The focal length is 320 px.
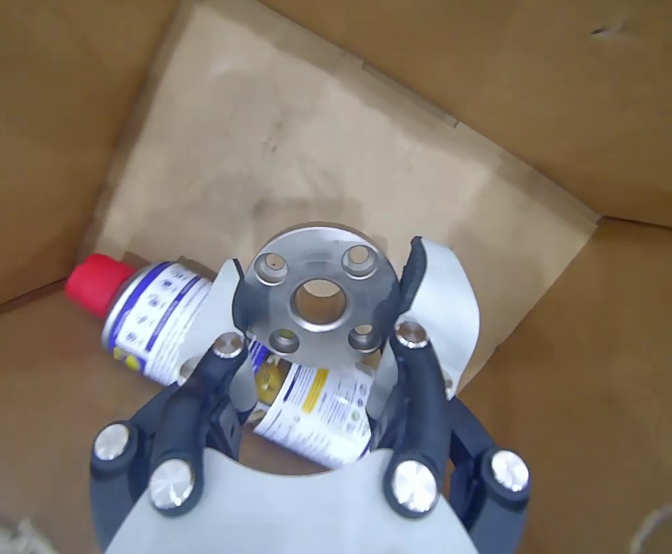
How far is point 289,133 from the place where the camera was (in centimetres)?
19.0

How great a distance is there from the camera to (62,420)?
13.2 centimetres

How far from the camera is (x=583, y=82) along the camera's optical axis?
10.3 centimetres

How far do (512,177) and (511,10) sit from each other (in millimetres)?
125

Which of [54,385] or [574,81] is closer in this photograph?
[574,81]

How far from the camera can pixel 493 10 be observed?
9.3 cm

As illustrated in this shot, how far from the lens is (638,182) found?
142mm

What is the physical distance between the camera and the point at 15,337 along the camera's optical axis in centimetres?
14.9

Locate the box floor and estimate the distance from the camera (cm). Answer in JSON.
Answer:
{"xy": [304, 144], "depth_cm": 19.2}

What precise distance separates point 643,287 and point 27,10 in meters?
0.295

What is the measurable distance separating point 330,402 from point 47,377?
14.4cm

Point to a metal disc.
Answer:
(319, 304)

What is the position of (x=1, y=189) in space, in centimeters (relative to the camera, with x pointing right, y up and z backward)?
(-15.2, 3.9, -12.4)

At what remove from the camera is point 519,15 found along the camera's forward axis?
90 millimetres

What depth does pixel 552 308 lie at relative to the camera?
0.687ft

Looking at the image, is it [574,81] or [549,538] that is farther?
[549,538]

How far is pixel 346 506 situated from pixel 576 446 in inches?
6.08

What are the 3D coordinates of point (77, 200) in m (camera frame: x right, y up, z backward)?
(-0.158, 0.046, -0.176)
